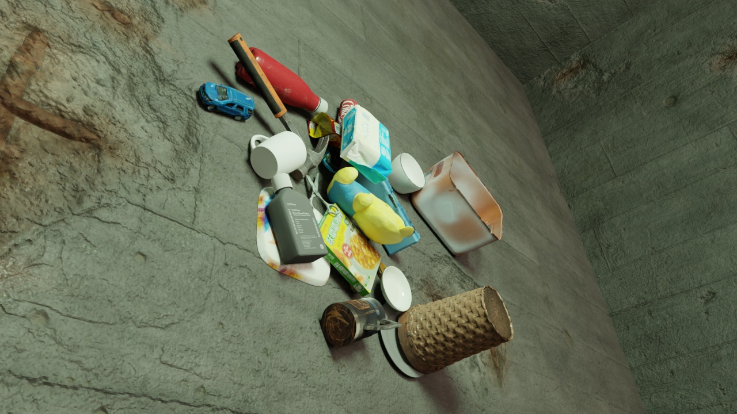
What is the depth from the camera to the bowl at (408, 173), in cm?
148.1
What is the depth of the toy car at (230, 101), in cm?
104.4
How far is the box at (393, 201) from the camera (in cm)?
131.2
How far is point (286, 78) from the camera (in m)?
1.17
